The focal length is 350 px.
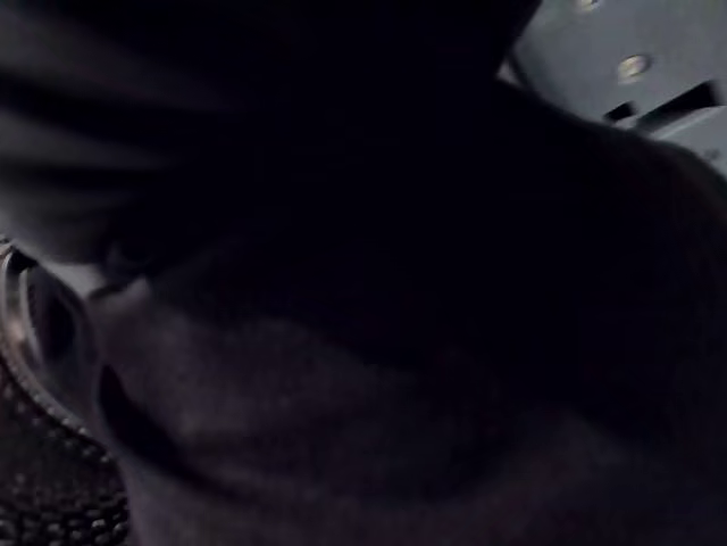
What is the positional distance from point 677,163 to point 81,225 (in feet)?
0.476

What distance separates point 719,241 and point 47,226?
0.159m

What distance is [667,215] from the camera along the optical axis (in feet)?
0.284

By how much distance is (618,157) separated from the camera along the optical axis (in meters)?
0.094

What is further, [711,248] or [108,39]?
[711,248]

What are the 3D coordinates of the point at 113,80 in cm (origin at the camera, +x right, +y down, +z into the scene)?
(-4.2, -3.7, 6.1)

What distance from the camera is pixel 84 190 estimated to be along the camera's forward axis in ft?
0.237

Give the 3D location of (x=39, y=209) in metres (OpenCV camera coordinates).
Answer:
(-0.066, -0.017, 0.074)

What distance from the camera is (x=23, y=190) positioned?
2.78 inches

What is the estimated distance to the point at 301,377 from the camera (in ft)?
0.229

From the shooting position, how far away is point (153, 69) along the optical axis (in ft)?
0.202

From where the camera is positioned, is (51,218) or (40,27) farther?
(51,218)

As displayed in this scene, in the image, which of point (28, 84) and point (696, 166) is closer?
point (28, 84)

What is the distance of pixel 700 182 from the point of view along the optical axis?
0.089 m

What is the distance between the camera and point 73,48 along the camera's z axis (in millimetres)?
56

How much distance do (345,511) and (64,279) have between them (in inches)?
3.35

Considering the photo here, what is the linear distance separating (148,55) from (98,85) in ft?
0.034

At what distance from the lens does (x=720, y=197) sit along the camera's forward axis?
0.289 ft

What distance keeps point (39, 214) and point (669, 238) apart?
0.467 ft

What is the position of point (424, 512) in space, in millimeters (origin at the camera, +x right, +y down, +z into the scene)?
(12, 39, 64)
